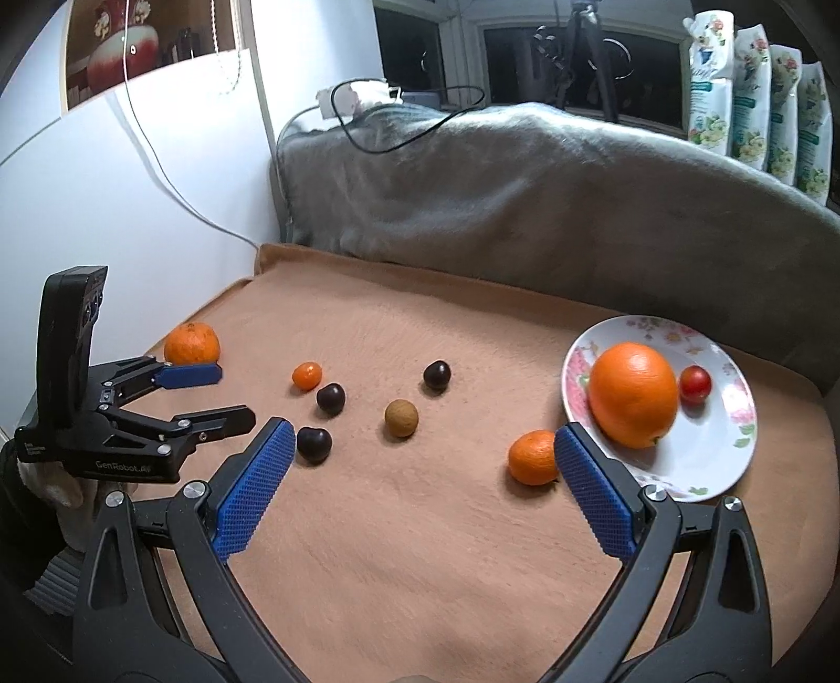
If you widened the canvas to add room next to the tiny orange fruit seen at (307, 376) on the side away from the mandarin seen at (532, 456), which edge would you extend, left or right?
(1) right
(2) left
(2) left
If a depth image from this camera shows near things brighter, would the tiny orange fruit seen at (307, 376) appear darker than the small red fruit seen at (696, 384)?
(1) yes
(2) no
(1) yes
To swap the tiny orange fruit seen at (307, 376) and the mandarin seen at (532, 456), which way should someone at the camera slide the mandarin seen at (532, 456), left or right?
(1) left
(2) right
(1) left
Horizontally speaking, is the brown round fruit seen at (400, 418) between the small red fruit seen at (696, 384) and the left edge of the image?
(1) yes
(2) no
(1) yes
